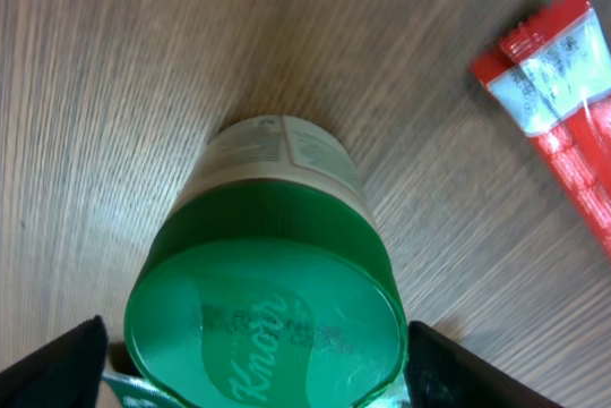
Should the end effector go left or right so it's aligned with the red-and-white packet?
right
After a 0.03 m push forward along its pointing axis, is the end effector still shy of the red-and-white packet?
yes
